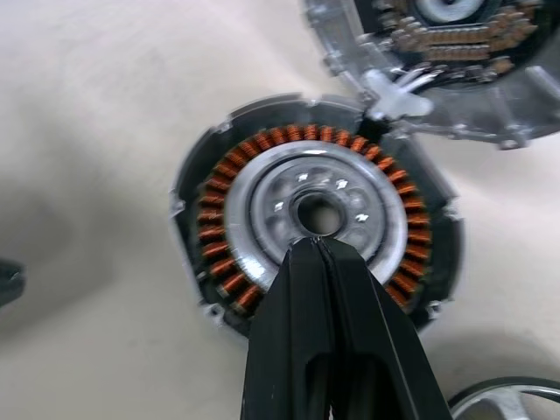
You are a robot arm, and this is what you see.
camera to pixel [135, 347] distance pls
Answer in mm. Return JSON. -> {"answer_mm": 114}
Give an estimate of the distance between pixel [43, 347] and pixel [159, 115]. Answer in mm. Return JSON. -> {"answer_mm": 100}
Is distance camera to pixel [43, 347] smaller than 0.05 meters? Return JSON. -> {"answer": false}
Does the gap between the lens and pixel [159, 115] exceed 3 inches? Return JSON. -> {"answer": true}
